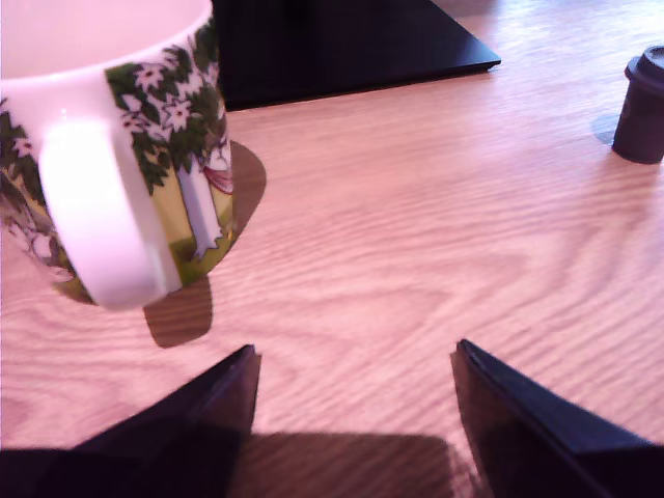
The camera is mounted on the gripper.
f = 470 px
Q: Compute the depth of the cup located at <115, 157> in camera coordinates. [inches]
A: 4.1 inches
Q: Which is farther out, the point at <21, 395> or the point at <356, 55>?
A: the point at <356, 55>
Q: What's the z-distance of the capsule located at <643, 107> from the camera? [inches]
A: 7.7 inches
